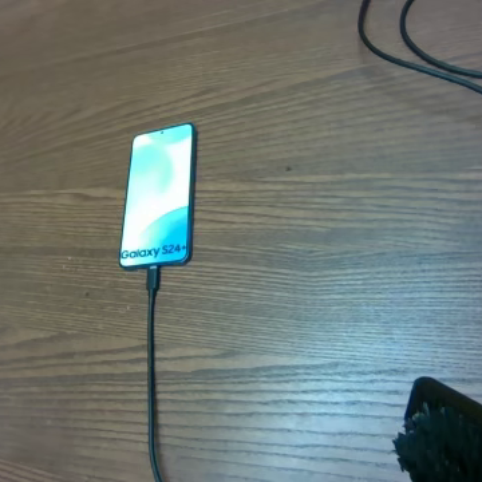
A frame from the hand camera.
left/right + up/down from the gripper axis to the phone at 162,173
left by 4.0 cm; down by 5.4 cm
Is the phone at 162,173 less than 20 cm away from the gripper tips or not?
no
